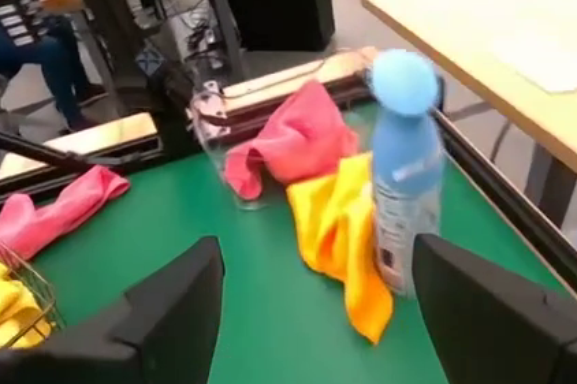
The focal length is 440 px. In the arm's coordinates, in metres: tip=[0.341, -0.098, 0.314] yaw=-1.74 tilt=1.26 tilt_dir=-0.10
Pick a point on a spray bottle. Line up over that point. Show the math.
Spray bottle: at (401, 175)
Going straight down, the gripper lands: below the picture
Error right in the picture ≈ 0.061 m
Error up in the picture ≈ 0.212 m
Picture right, in the arm's axes = (cos(yaw), sin(yaw)) = (cos(-1.74), sin(-1.74)) = (-0.168, -0.986)
Picture up, in the arm's axes = (-sin(yaw), cos(yaw)) = (0.986, -0.168)
Move = error right × picture right + error up × picture up = 0.061 × (-0.168, -0.986) + 0.212 × (0.986, -0.168) = (0.199, -0.096) m
Goal = tip + move = (0.341, -0.098) + (0.199, -0.096) = (0.540, -0.194) m
Length of the move = √(0.199² + (-0.096)²) = 0.221 m
Lined up before moving (within 0.02 m)? 0.221 ≥ 0.02, so no
